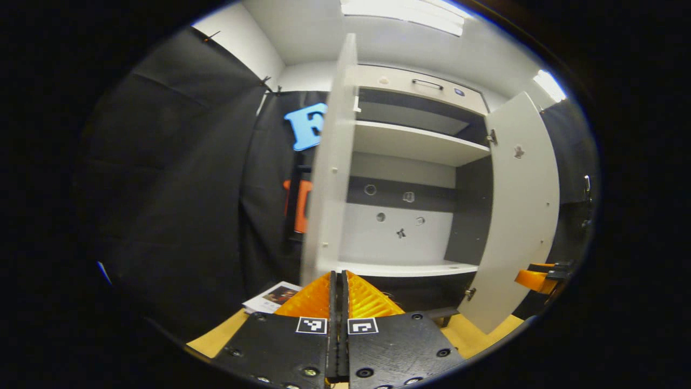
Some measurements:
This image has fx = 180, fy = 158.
The distance between the lens and the surface at [386, 270] is 44 cm.
The camera is separated from the handle located at [426, 82] by 38 cm.
In this image, the depth of the surface at [309, 160] is roughly 81 cm.
In camera coordinates, the printed leaflet located at [270, 296] has a depth of 42 cm.
